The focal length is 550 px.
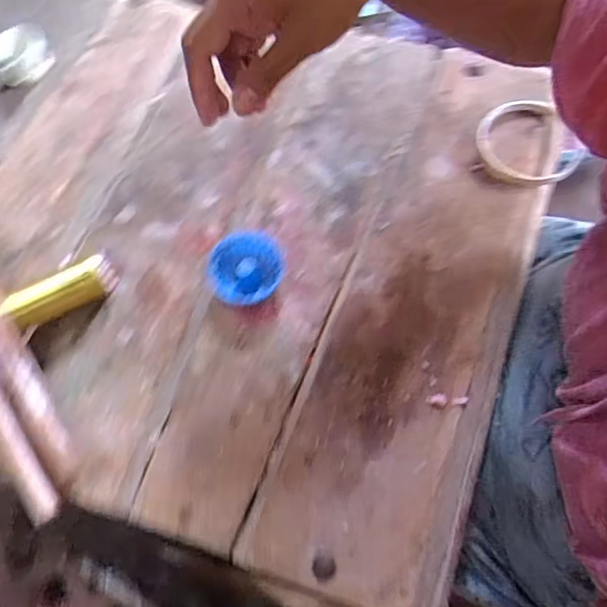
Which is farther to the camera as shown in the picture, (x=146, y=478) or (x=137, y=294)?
(x=137, y=294)

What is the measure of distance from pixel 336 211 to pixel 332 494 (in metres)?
0.243

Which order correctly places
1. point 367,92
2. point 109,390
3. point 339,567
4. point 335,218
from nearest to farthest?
1. point 339,567
2. point 109,390
3. point 335,218
4. point 367,92

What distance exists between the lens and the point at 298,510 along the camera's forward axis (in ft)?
1.308

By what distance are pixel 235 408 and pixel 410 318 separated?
0.520 feet

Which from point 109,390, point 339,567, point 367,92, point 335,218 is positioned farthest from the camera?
point 367,92

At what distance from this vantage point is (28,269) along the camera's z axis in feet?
1.598

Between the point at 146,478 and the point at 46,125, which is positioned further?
the point at 46,125

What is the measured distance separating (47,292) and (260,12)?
0.266 metres

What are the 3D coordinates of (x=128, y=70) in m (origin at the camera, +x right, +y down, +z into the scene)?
(-0.180, -0.240, 0.568)

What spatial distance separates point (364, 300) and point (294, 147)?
0.175m

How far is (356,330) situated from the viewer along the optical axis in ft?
1.480

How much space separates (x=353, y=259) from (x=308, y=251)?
0.039m

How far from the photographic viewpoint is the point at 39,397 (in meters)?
0.406

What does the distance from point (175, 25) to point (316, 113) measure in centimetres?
18.7

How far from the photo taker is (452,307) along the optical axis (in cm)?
45.5

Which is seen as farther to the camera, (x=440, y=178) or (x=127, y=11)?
(x=127, y=11)

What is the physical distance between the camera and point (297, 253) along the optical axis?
1.573 feet

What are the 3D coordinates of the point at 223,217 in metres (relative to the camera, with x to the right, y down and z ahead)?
(-0.072, -0.078, 0.499)

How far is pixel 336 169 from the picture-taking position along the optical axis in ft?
1.696

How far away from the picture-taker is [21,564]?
16.83 inches

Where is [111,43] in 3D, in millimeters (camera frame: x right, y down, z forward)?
(-204, -277, 589)

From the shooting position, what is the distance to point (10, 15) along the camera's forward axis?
109.0 cm
